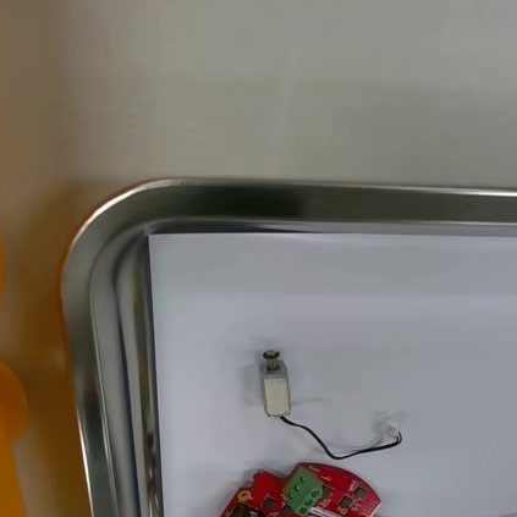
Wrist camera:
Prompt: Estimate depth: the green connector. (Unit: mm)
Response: 224 millimeters

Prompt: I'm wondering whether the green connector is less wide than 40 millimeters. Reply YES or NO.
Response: YES

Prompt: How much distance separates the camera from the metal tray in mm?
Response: 157 millimeters

